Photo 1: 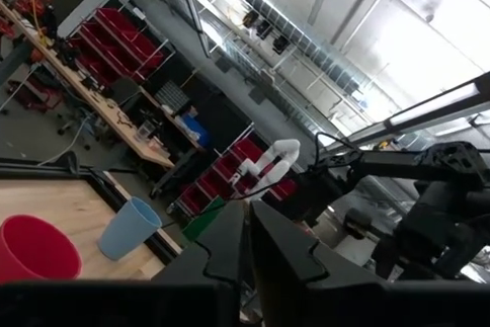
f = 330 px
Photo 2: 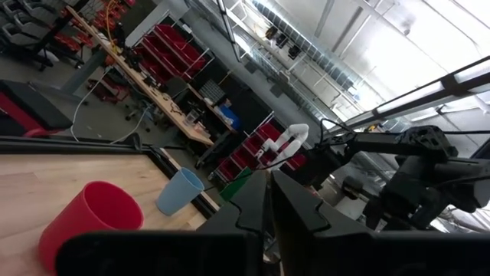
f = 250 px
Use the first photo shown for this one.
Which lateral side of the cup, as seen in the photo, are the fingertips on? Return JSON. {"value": "right"}
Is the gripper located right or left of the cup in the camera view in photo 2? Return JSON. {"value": "right"}
